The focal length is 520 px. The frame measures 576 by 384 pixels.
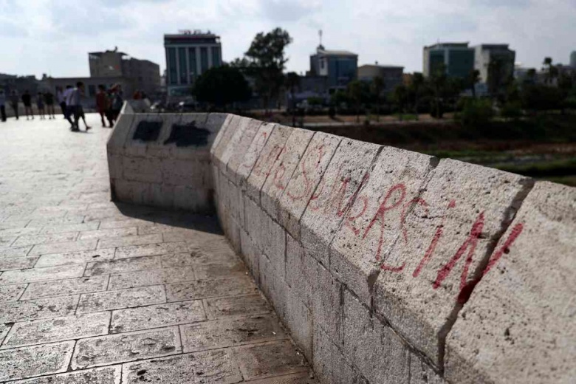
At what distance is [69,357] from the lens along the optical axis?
9.33 ft

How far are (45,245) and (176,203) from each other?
1.62 metres

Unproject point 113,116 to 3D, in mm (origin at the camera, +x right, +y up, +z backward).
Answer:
(-5283, 2290, -15633)

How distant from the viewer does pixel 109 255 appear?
4586 millimetres

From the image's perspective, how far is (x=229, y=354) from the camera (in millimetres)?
2893

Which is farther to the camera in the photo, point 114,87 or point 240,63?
point 240,63

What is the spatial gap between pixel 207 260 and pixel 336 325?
2371 mm

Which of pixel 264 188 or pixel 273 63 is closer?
pixel 264 188

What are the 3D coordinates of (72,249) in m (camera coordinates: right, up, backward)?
(-1.97, -0.53, -4.71)

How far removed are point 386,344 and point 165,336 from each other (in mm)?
1690

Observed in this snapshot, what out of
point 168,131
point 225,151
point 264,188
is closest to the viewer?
point 264,188

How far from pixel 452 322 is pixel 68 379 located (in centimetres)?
205

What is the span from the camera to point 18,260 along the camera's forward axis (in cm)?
443

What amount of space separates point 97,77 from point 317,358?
68.0 m

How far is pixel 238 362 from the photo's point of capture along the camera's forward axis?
2816mm

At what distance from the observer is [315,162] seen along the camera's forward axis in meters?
2.85

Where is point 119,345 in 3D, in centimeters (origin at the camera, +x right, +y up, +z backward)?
(-97, -89, -297)

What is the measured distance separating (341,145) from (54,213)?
4.53 meters

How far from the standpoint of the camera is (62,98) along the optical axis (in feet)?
54.7

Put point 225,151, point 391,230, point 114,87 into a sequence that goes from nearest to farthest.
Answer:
point 391,230, point 225,151, point 114,87

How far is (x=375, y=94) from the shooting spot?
69812mm

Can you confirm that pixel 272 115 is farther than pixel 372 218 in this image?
Yes

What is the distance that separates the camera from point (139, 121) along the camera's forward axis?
6547mm
